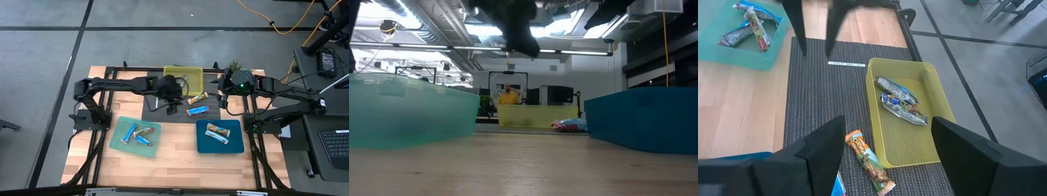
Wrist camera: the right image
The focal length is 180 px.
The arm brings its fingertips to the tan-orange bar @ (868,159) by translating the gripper 0.019 m left, 0.182 m down and 0.184 m forward.
